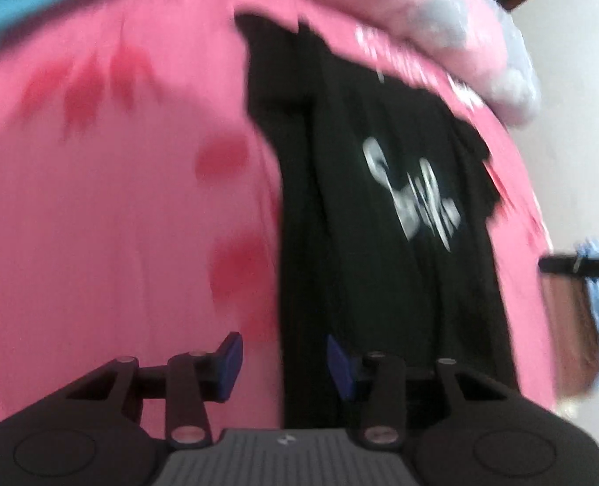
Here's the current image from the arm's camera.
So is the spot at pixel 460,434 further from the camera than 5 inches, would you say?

No.

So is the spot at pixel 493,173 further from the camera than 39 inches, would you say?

No.

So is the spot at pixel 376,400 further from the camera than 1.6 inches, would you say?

Yes.

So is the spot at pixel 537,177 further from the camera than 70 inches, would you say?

No.

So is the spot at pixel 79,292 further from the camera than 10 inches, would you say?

No.

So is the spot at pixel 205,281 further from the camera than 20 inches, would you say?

No.

